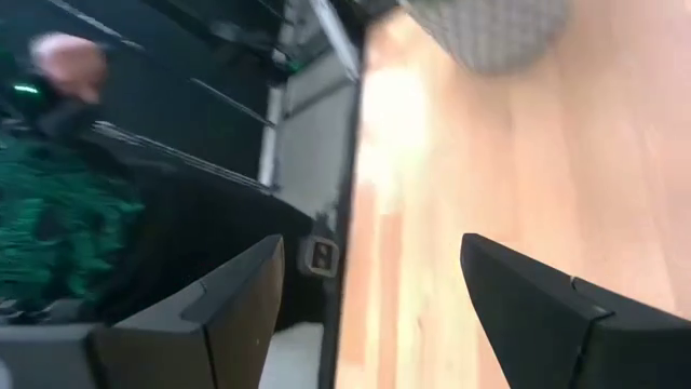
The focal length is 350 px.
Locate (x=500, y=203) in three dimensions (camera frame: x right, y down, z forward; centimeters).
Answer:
(15.8, 0.6, 35.7)

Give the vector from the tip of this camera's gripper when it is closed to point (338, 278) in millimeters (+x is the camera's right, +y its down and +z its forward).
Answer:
(-21, 93, 375)

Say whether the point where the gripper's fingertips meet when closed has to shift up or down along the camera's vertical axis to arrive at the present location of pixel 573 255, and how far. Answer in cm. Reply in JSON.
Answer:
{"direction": "down", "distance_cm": 3.1}

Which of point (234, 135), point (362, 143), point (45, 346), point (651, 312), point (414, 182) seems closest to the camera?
point (45, 346)

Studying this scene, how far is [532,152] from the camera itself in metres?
0.352

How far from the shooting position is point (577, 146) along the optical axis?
323 mm

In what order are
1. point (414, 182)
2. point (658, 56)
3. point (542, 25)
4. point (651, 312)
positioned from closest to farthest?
1. point (651, 312)
2. point (658, 56)
3. point (542, 25)
4. point (414, 182)

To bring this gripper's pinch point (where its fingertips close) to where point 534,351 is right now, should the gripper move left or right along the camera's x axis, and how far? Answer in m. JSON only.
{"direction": "right", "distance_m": 0.029}

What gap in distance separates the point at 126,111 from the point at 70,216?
154.0 centimetres

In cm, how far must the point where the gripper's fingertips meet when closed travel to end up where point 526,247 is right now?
26.8

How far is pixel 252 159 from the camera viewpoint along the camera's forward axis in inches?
92.94

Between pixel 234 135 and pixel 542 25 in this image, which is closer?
pixel 542 25

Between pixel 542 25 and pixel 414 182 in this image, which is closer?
pixel 542 25

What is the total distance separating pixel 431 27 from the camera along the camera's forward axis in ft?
1.250

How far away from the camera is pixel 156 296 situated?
2.105 ft

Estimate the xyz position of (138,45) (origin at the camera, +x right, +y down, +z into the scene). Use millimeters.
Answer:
(-1181, -862, 1970)

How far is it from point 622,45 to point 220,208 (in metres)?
0.706

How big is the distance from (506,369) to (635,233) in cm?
26.3

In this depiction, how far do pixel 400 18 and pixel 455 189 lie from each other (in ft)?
1.206

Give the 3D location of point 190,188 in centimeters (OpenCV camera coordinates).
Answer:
(-32.9, -1.9, 73.6)

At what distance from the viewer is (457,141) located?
1.396 ft

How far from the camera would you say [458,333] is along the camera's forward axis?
1.122 ft

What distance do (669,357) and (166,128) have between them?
2.255 metres

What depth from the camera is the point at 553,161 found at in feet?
1.096

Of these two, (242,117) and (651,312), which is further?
(242,117)

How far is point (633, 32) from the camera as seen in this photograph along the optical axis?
32.2cm
